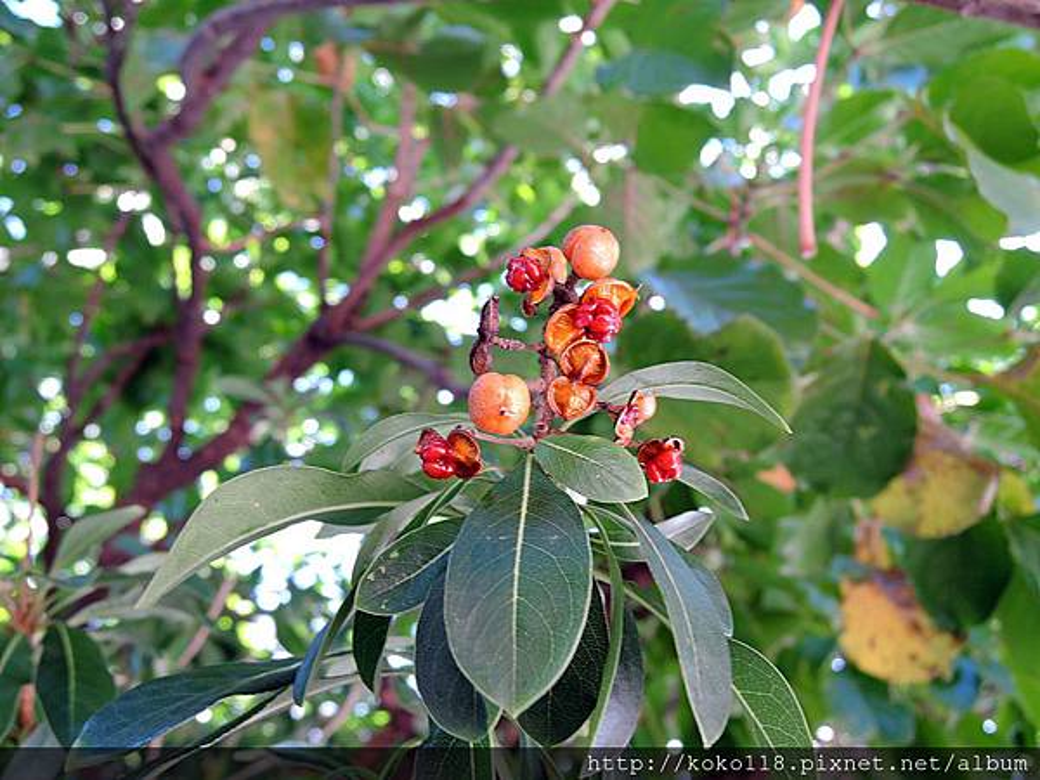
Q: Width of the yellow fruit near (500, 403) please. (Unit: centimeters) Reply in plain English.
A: A grasp on the yellow fruit near (500, 403) requires a jaw opening of about 1.2 cm.
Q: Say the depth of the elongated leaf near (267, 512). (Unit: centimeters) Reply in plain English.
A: In camera coordinates, the elongated leaf near (267, 512) has a depth of 28.0 cm.
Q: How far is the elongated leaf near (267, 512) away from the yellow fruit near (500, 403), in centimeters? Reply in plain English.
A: The estimated distance from the yellow fruit near (500, 403) to the elongated leaf near (267, 512) is 5.0 cm.
